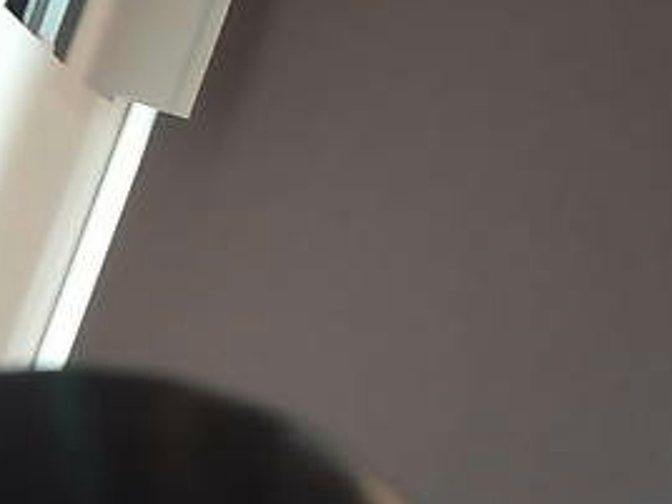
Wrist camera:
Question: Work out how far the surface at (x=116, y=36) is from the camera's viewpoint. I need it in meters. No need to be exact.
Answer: approximately 0.56 m

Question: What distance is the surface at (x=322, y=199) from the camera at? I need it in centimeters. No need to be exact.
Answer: approximately 56 cm

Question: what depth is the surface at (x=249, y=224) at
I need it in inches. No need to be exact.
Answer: approximately 22 in

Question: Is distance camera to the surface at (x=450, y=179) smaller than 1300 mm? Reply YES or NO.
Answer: YES

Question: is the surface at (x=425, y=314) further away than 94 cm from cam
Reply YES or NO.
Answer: NO

